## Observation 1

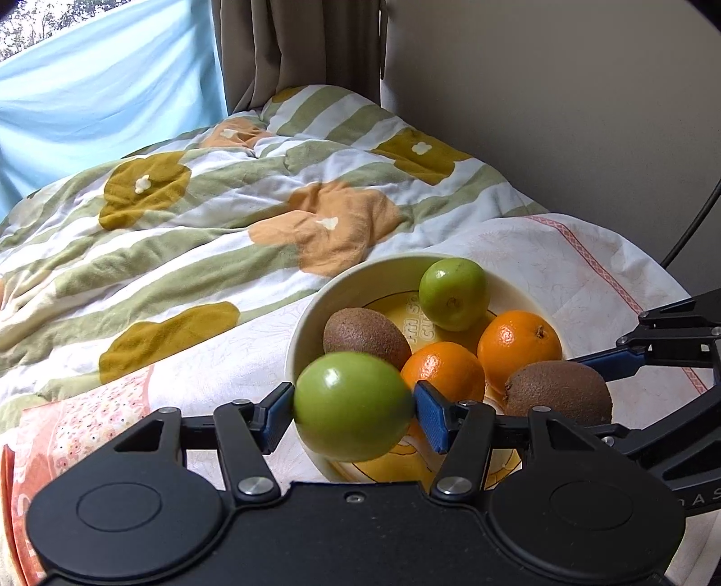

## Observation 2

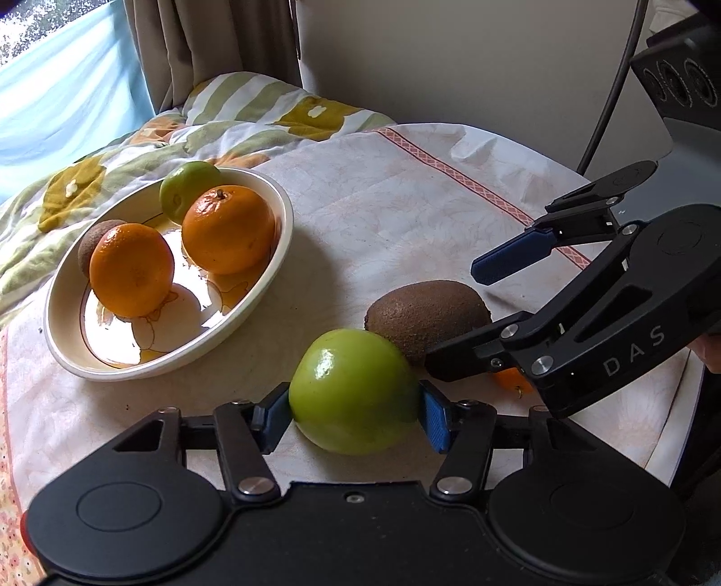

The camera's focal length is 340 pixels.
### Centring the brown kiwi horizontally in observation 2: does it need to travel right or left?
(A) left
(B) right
B

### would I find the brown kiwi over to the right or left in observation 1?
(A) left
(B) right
B

